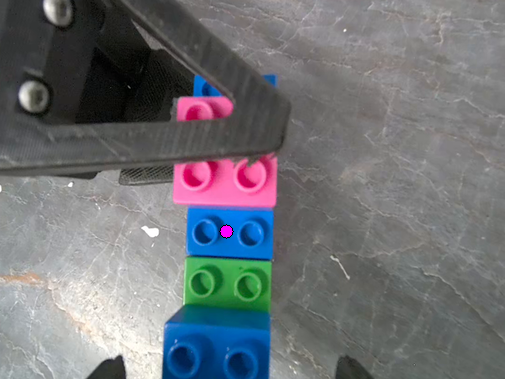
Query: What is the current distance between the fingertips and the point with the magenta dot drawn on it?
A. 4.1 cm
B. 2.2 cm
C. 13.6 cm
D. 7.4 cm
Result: A.
